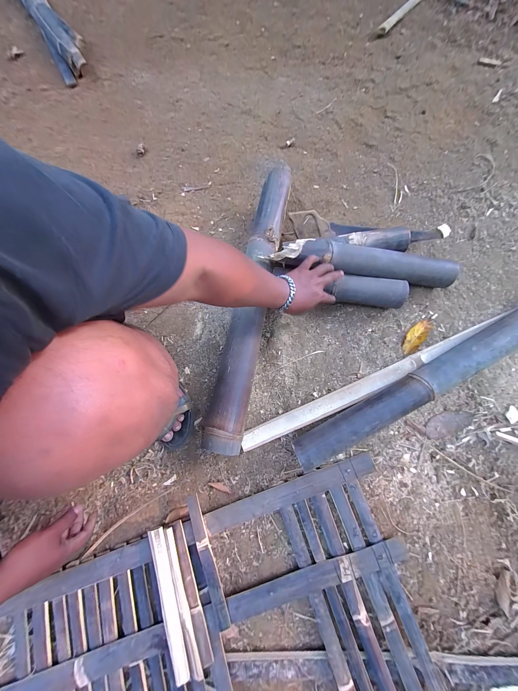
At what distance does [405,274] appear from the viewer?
0.548 meters

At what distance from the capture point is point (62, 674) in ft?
1.465

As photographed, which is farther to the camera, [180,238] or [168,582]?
[168,582]

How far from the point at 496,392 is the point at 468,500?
257 mm

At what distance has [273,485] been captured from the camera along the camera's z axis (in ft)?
1.733

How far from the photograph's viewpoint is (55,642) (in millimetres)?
470

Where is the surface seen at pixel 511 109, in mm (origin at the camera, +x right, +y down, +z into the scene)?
(837, -782, 757)

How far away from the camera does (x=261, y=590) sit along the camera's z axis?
46.4cm

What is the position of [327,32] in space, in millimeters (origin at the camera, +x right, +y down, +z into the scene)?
(275, -1254, 914)

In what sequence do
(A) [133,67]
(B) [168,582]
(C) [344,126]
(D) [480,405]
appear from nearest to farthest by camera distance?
(B) [168,582] < (D) [480,405] < (C) [344,126] < (A) [133,67]

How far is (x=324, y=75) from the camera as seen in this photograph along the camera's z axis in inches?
33.58

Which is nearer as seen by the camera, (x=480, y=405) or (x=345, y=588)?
(x=345, y=588)

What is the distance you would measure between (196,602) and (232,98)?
148.1cm

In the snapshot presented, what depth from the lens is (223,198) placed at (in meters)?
0.716

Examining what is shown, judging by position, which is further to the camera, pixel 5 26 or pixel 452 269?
pixel 5 26

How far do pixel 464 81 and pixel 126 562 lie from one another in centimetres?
173.9

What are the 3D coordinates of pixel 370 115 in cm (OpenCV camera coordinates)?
(38.2, -78.4, 77.8)

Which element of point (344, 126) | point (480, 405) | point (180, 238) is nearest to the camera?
point (180, 238)

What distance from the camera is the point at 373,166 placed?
2.385 feet

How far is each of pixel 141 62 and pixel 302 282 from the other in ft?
4.033

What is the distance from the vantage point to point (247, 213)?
2.307 ft

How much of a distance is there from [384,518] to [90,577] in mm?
640

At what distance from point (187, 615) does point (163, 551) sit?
0.120m
